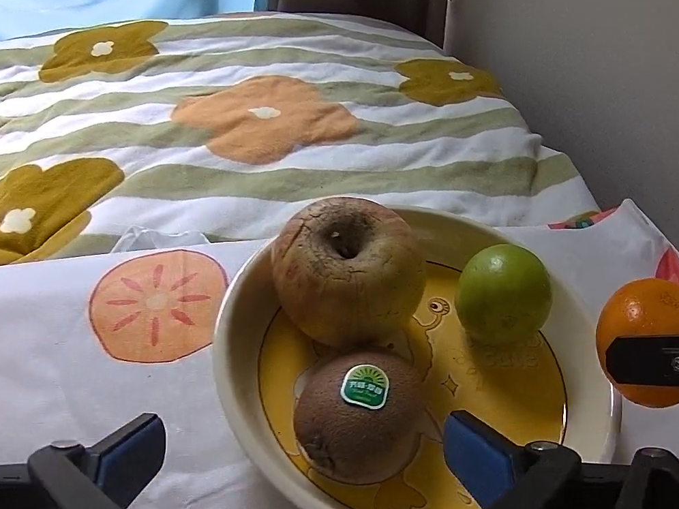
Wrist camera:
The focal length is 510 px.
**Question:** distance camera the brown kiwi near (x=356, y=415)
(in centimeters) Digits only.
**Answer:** 20

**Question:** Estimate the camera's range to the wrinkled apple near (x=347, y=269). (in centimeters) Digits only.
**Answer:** 22

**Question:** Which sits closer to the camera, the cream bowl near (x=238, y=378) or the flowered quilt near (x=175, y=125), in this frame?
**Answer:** cream bowl

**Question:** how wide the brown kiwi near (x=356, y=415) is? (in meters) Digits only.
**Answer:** 0.06

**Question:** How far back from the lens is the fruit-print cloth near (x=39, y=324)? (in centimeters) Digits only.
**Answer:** 27

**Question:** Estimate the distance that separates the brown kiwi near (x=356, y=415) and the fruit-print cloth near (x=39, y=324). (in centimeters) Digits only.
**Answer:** 19

